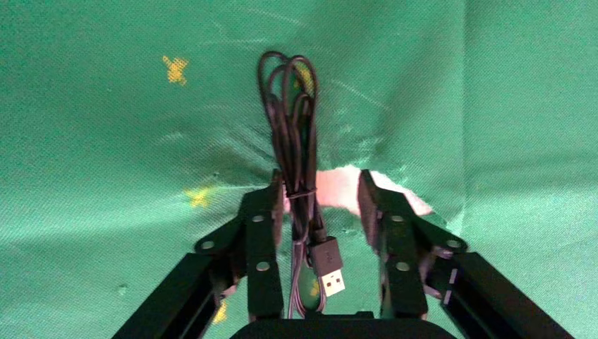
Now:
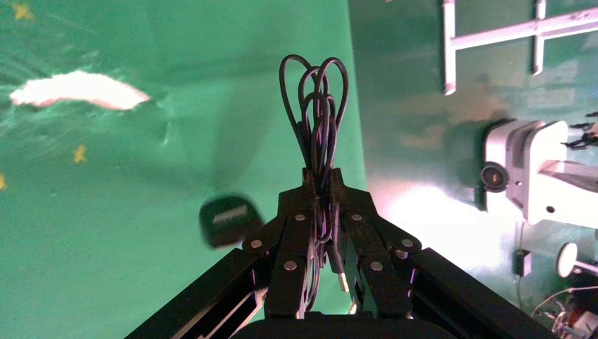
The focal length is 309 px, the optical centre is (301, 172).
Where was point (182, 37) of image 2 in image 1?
[504, 118]
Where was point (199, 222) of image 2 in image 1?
out of view
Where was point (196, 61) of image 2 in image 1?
[513, 158]
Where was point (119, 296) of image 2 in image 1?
out of view
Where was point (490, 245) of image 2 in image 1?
out of view
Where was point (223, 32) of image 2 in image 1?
[567, 112]
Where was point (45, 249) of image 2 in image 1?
out of view
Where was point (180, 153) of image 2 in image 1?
hidden
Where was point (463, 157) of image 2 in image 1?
out of view
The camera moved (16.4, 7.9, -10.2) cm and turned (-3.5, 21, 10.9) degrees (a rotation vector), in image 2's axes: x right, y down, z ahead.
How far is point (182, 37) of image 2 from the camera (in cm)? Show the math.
Same point in image 1: (504, 118)
Lens distortion: small
With the camera's turn undone = (504, 118) rotated by (3.5, -21, -10.9) degrees = (358, 84)
Disparity in x = 358 − 182 = 176 px
Pixels from centre = 358 − 301 = 57 px
Depth = (focal length × move right − pixels from centre × move ahead) ÷ disparity = (309 × 16.4 − 57 × (-10.2)) ÷ 176 = (5067.6 − (-581.4)) ÷ 176 = 5649 ÷ 176 = 32.1 cm
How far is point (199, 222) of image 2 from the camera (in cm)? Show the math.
Same point in image 1: out of view, so can't triangulate
Estimated depth ≈ 35.8 cm
